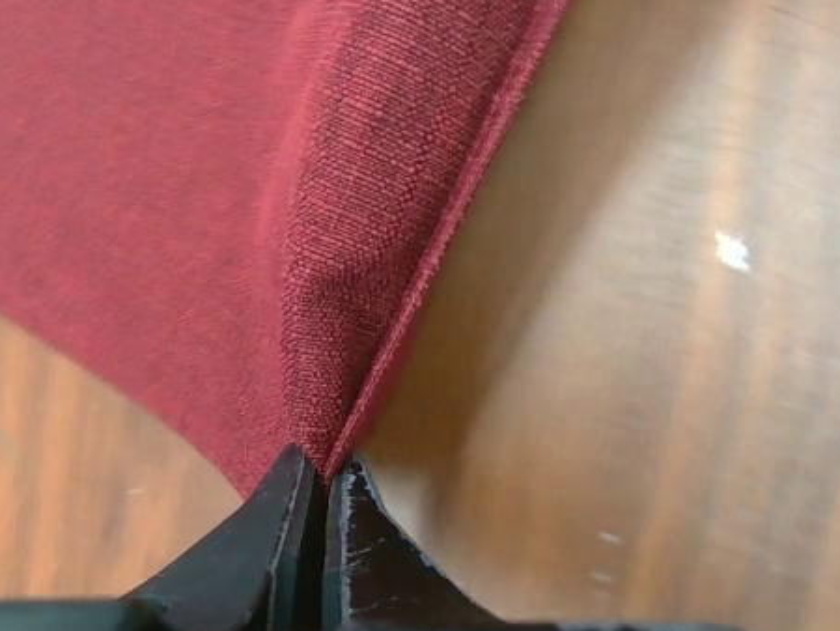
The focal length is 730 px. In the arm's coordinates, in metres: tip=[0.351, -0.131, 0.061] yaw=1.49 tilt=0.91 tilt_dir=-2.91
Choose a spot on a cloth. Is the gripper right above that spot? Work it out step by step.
Cloth: at (183, 126)
Going straight down, the gripper lands at: (401, 439)
Offset right in the picture ≈ -0.063 m
Offset up in the picture ≈ 0.088 m
Picture right, in the arm's axes = (cos(yaw), sin(yaw)) = (cos(1.49), sin(1.49)) = (0.081, 0.997)
Picture up, in the arm's axes = (-sin(yaw), cos(yaw)) = (-0.997, 0.081)
Move = offset right · picture right + offset up · picture up = -0.063 · (0.081, 0.997) + 0.088 · (-0.997, 0.081) = (-0.093, -0.056) m
Goal = tip + move = (0.351, -0.131) + (-0.093, -0.056) = (0.258, -0.187) m
Distance to move = √((-0.093)² + (-0.056)²) = 0.109 m
Lined up (within 0.02 m)? 0.109 ≥ 0.02, so no
